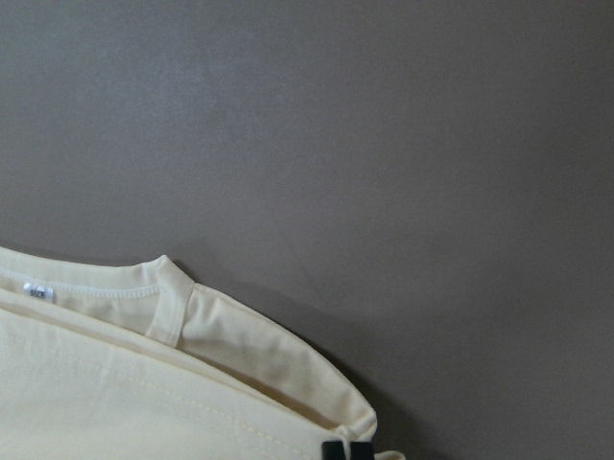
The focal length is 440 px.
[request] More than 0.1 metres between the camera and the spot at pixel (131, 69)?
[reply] Yes.
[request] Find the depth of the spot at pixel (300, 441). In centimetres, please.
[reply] 17.8
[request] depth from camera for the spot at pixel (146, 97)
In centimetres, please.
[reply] 22.4
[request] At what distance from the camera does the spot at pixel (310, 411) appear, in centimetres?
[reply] 19.0
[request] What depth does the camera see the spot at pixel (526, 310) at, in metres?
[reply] 0.171
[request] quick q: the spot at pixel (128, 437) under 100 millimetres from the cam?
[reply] No.
